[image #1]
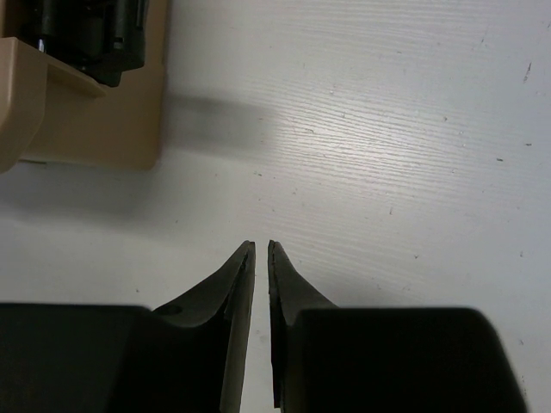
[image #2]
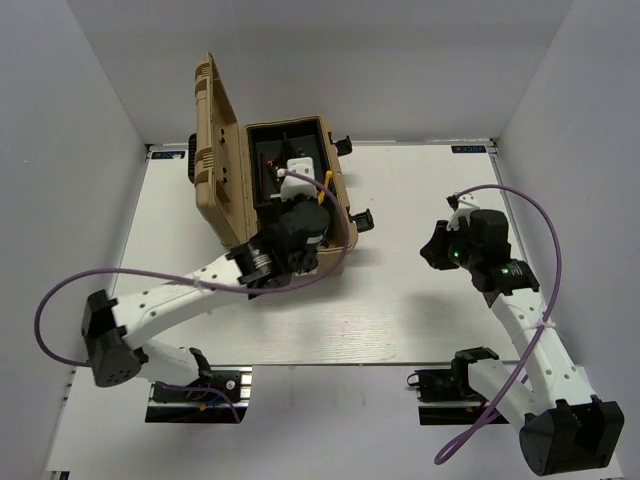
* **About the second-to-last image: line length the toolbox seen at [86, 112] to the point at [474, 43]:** 12.0 in
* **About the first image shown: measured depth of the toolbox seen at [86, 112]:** 9.8 in
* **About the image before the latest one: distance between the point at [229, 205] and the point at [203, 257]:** 2.3 in
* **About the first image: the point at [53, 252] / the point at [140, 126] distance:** 7.7 in
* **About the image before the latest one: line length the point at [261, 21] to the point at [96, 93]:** 6.6 in
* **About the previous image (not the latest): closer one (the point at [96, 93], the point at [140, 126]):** the point at [96, 93]
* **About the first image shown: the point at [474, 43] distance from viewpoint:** 10.4 in
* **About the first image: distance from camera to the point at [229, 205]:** 12.7 in
